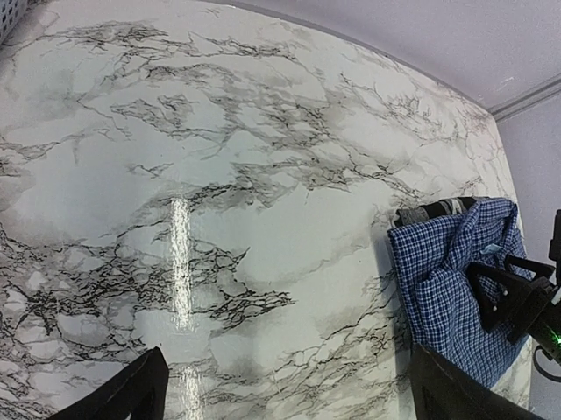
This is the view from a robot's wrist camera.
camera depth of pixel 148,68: 22.4 cm
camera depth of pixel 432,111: 40.2 cm
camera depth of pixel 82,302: 16.7 cm
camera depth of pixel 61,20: 19.0 cm
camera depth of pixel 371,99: 33.9 cm
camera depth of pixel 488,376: 24.8 cm
